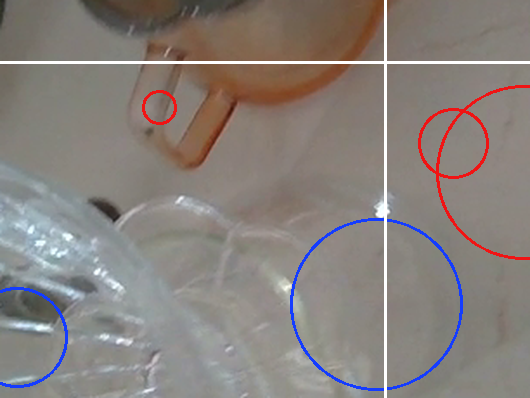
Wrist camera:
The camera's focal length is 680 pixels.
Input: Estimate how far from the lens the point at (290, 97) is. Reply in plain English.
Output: It's 11.1 inches away.
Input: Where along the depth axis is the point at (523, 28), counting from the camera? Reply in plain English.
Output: Roughly 9.8 inches from the viewpoint.
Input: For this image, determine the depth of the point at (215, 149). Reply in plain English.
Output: 11.9 inches or so.
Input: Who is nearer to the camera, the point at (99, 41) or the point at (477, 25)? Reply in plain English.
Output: That's the point at (477, 25).
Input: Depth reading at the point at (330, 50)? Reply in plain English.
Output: Roughly 10.9 inches.
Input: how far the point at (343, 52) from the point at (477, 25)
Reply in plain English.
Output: Estimated: 2.0 inches.
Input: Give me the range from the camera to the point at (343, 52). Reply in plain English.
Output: About 10.8 inches from the camera.
